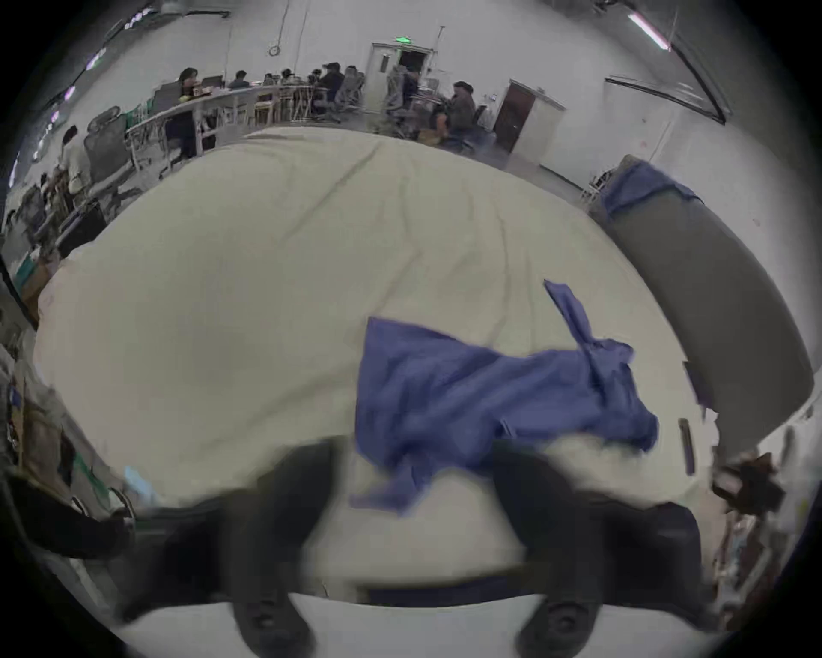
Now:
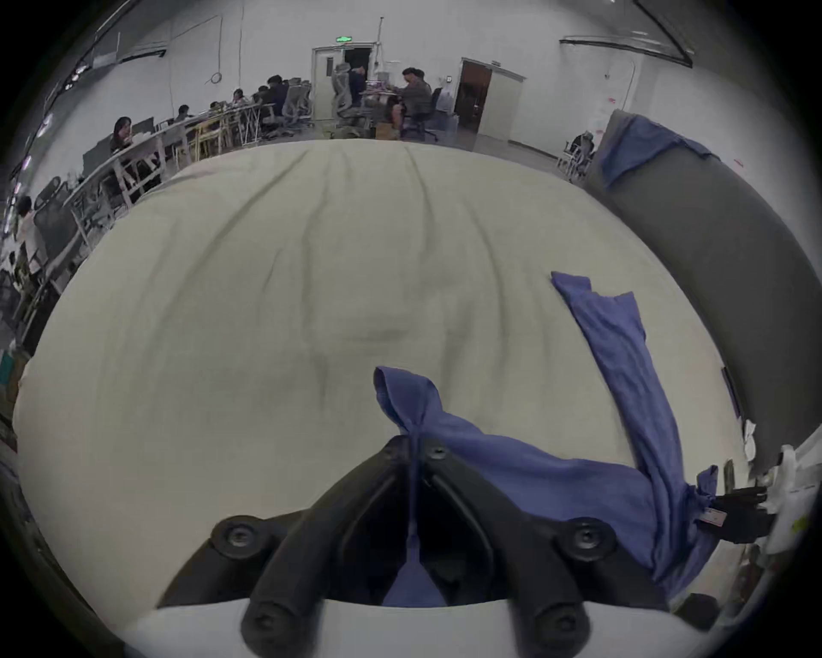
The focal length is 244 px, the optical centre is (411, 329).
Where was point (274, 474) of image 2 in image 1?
[396, 284]
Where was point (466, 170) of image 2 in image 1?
[497, 184]
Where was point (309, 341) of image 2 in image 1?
[412, 242]
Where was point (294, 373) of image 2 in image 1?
[406, 251]
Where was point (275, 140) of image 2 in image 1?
[322, 123]
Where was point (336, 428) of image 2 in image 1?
[428, 274]
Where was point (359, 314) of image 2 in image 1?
[436, 238]
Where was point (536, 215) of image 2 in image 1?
[540, 222]
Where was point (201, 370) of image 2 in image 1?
[347, 240]
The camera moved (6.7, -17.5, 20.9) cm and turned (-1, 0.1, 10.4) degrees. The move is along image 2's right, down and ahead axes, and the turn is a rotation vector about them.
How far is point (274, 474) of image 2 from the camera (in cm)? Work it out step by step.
Match in image 1: (396, 284)
Lens distortion: too large to triangulate
Depth ≈ 14.2 cm
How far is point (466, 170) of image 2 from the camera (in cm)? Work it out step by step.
Match in image 1: (497, 184)
Lens distortion: too large to triangulate
Depth ≈ 61.3 cm
